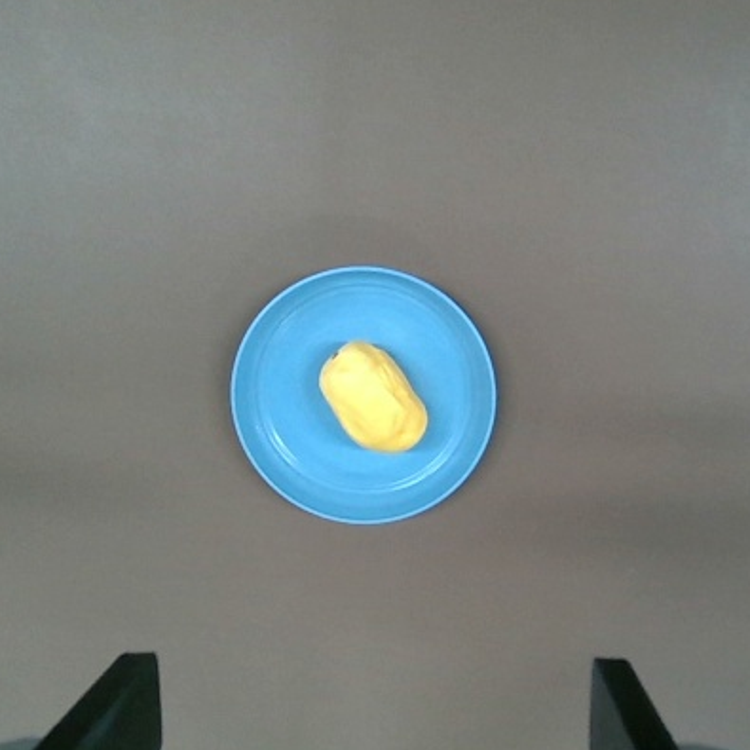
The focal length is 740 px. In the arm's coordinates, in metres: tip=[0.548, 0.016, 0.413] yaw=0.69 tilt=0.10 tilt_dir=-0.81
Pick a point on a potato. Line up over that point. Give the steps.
Potato: at (373, 399)
Where the gripper would land: (405, 375)
Error right in the picture ≈ -0.024 m
Error up in the picture ≈ -0.013 m
Picture right, in the arm's axes = (cos(yaw), sin(yaw)) = (cos(0.69), sin(0.69)) = (0.771, 0.637)
Picture up, in the arm's axes = (-sin(yaw), cos(yaw)) = (-0.637, 0.771)
Move = error right · picture right + error up · picture up = -0.024 · (0.771, 0.637) + (-0.013) · (-0.637, 0.771) = (-0.010, -0.025) m
Goal = tip + move = (0.548, 0.016) + (-0.010, -0.025) = (0.538, -0.009) m
Length of the move = √((-0.010)² + (-0.025)²) = 0.027 m
Lined up already (within 0.02 m)? 0.027 ≥ 0.02, so no
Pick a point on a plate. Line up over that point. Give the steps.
Plate: at (297, 443)
Where the gripper would land: (405, 375)
Error right in the picture ≈ -0.086 m
Error up in the picture ≈ -0.056 m
Picture right, in the arm's axes = (cos(yaw), sin(yaw)) = (cos(0.69), sin(0.69)) = (0.771, 0.637)
Picture up, in the arm's axes = (-sin(yaw), cos(yaw)) = (-0.637, 0.771)
Move = error right · picture right + error up · picture up = -0.086 · (0.771, 0.637) + (-0.056) · (-0.637, 0.771) = (-0.031, -0.098) m
Goal = tip + move = (0.548, 0.016) + (-0.031, -0.098) = (0.517, -0.082) m
Length of the move = √((-0.031)² + (-0.098)²) = 0.103 m
Lined up already (within 0.02 m)? 0.103 ≥ 0.02, so no
